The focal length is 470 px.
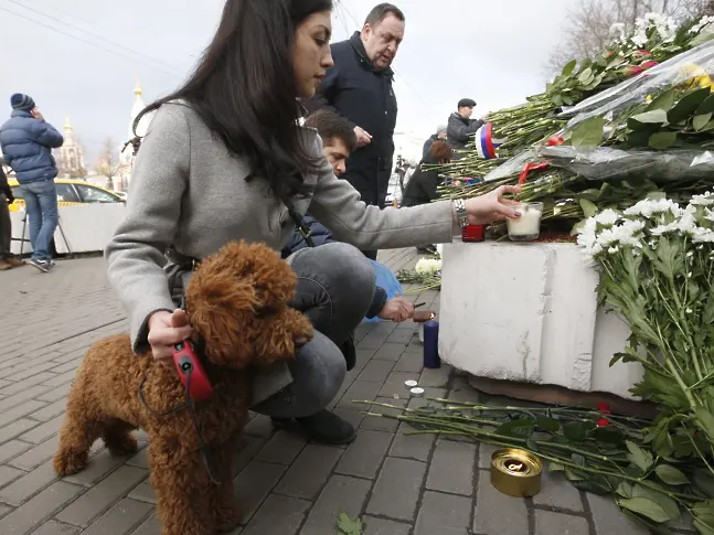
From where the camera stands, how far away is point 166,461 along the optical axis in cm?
142

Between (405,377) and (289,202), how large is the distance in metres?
1.52

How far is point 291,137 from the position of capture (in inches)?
70.0

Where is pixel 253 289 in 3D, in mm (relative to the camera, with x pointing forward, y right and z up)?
(1236, -274, -58)

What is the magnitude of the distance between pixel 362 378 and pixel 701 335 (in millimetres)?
1766

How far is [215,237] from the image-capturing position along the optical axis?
5.49 feet

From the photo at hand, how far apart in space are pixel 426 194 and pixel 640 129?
16.3 ft

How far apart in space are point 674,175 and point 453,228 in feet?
3.25

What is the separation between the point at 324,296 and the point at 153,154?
2.64 ft

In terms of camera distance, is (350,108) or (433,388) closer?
(433,388)

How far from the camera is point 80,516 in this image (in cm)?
173

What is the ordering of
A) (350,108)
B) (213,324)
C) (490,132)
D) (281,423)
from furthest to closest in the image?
(350,108), (490,132), (281,423), (213,324)

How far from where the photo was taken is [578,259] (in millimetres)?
2123

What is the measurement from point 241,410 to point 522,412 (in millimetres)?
1436

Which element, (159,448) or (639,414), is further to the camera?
(639,414)

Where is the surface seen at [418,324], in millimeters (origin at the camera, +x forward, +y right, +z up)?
(3758, 494, -460)

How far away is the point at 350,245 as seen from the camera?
208 cm

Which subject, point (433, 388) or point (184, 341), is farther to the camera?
point (433, 388)

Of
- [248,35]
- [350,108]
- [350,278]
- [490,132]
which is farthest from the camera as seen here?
[350,108]

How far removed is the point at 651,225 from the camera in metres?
1.91

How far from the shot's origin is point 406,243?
7.40 feet

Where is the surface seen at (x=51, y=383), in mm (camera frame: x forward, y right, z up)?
(2998, -1956, -741)

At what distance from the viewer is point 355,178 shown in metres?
4.01
